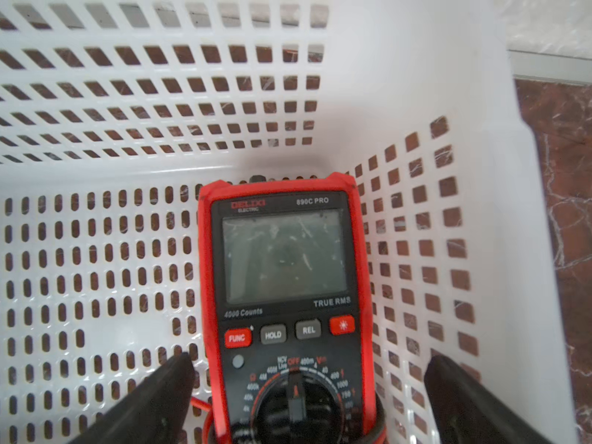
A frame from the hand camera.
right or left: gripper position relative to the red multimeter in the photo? right
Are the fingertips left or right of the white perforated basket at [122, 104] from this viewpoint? right
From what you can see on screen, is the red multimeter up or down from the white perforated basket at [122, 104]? down
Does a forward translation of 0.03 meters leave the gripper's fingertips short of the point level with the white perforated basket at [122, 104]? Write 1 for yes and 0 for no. 1
